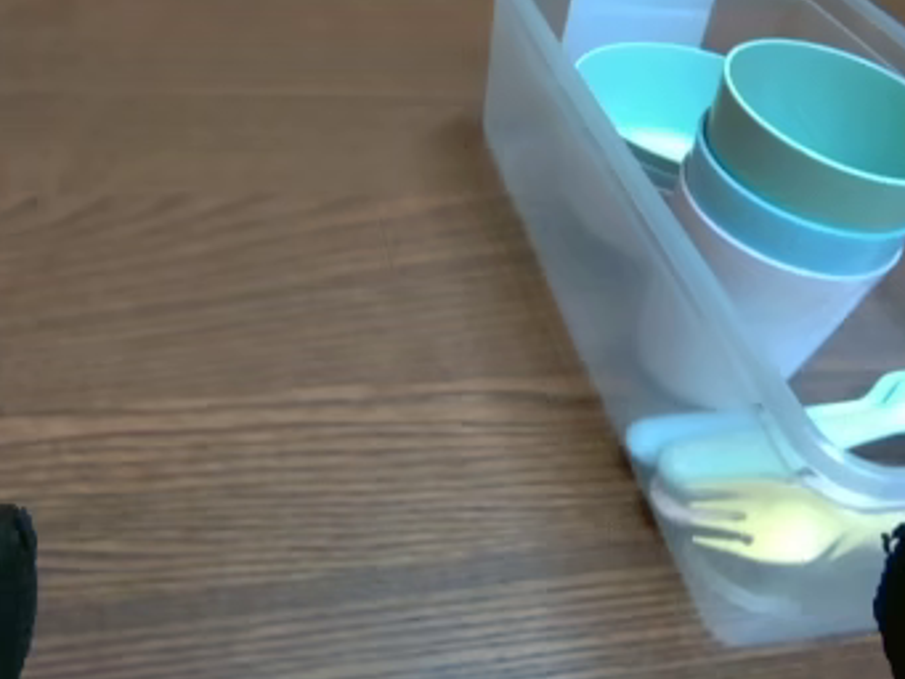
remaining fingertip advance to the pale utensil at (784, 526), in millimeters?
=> About 91 millimeters, forward only.
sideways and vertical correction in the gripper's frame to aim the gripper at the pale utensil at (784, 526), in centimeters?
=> The gripper should go 8 centimeters to the right and 8 centimeters down.
